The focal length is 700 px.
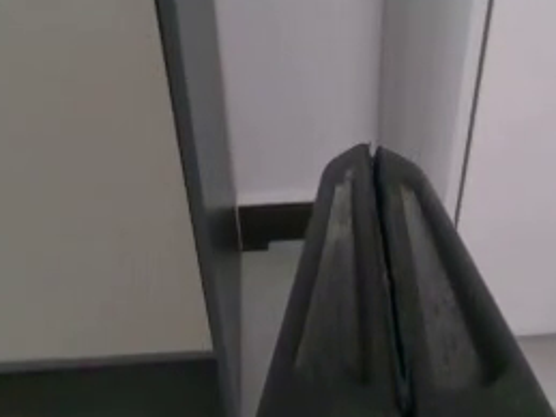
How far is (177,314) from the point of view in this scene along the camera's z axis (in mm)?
530

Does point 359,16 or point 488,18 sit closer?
point 488,18

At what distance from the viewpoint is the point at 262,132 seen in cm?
73.4

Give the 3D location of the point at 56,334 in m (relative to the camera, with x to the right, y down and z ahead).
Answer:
(-0.165, 0.094, 0.535)

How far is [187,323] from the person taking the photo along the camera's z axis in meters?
0.538

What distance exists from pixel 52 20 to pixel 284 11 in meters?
0.312

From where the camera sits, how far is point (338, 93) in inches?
27.83

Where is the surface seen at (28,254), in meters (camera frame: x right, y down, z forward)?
(-0.167, 0.031, 0.480)

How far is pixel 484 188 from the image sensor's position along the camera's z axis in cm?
46.9

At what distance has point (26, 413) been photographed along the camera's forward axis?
2.089 ft

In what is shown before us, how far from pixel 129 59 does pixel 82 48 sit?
25 mm

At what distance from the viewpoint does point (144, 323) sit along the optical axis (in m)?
0.534

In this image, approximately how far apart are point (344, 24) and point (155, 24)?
31.8cm

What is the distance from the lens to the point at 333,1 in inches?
25.28

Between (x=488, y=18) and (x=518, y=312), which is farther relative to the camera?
(x=518, y=312)

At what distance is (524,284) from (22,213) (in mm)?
368

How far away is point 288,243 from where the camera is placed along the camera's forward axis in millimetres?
834

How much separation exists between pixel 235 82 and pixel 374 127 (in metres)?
0.155

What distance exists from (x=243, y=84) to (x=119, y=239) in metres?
0.271

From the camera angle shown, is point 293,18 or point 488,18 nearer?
point 488,18

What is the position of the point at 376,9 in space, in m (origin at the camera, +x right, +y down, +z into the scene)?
(0.093, -0.186, 0.650)
